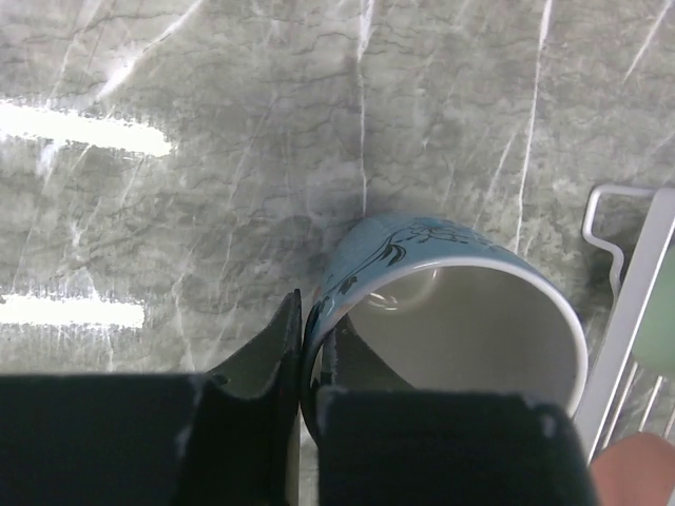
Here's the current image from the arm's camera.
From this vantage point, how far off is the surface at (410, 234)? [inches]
The surface at (410, 234) is at a depth of 5.1 inches.
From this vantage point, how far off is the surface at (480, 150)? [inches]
The surface at (480, 150) is at a depth of 8.7 inches.
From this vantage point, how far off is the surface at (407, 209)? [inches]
The surface at (407, 209) is at a depth of 8.5 inches.
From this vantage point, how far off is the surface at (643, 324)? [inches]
The surface at (643, 324) is at a depth of 8.5 inches.
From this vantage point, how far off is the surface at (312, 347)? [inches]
The surface at (312, 347) is at a depth of 4.0 inches.
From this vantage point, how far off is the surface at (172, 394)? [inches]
The surface at (172, 394) is at a depth of 1.3 inches.
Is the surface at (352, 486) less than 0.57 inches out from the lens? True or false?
false
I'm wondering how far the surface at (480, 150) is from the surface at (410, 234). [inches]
The vector from the surface at (410, 234) to the surface at (480, 150) has a length of 4.6 inches.
